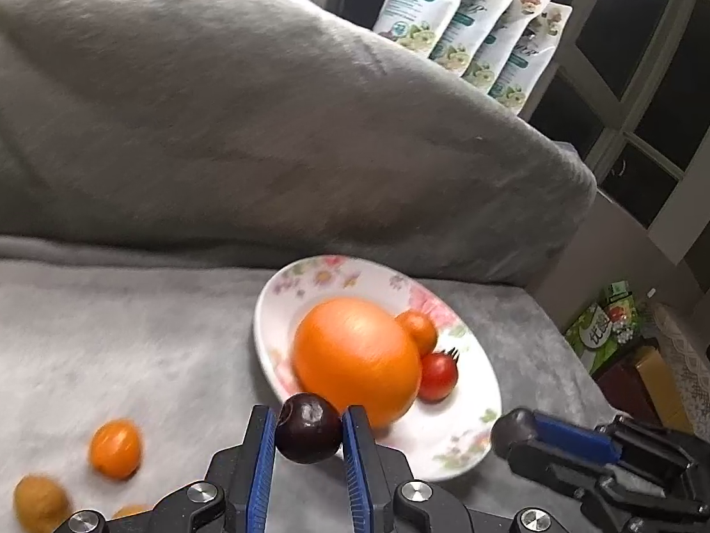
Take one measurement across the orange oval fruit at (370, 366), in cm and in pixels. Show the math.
Actual size ≈ 7.2 cm
Edge pixels: (301, 322), (415, 395)
Apparent size = √((415 − 301)² + (395 − 322)²) = 135 px
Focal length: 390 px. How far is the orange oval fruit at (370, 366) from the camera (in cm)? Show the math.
Depth = focal length × actual size ÷ apparent size = 390 × 7.2 ÷ 135 = 20.8 cm
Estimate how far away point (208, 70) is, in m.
0.177
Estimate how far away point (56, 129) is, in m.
0.167
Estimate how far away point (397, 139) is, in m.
0.256
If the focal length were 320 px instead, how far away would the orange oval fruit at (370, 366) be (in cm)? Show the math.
Depth = focal length × actual size ÷ apparent size = 320 × 7.2 ÷ 135 = 17.1 cm
